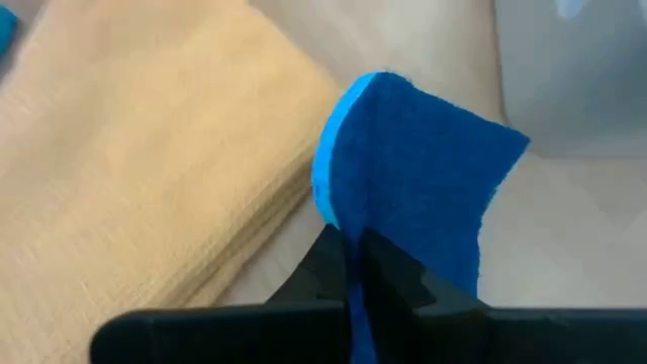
Prompt: How far does the point at (128, 269) lie from the point of view of this shot?
Options: 7.1 centimeters | 24.2 centimeters | 13.1 centimeters | 44.7 centimeters
Response: 13.1 centimeters

Prompt: Which one is closer up, the point at (473, 323) or the blue sponge seen at (410, 173)?
Options: the point at (473, 323) | the blue sponge seen at (410, 173)
Response: the point at (473, 323)

Prompt: Answer this for the image: the point at (205, 41) closer to the camera than the point at (465, 29)?
Options: Yes | No
Response: Yes

Prompt: What's the depth of the point at (461, 84) in this frame?
Options: 16.6 centimeters | 36.5 centimeters | 7.6 centimeters | 80.2 centimeters
Response: 16.6 centimeters

Prompt: I'd like the distance from the camera to the point at (485, 275).
Options: 1.4 centimeters | 15.1 centimeters | 3.2 centimeters | 6.9 centimeters
Response: 15.1 centimeters

Prompt: What's the camera depth reading for the point at (603, 251)?
Options: 4.1 centimeters | 14.9 centimeters | 7.8 centimeters | 28.5 centimeters
Response: 14.9 centimeters

Prompt: Based on this photo, what's the distance between the blue sponge seen at (410, 173) and the point at (465, 29)?
Options: 6.0 centimeters | 10.7 centimeters
Response: 10.7 centimeters

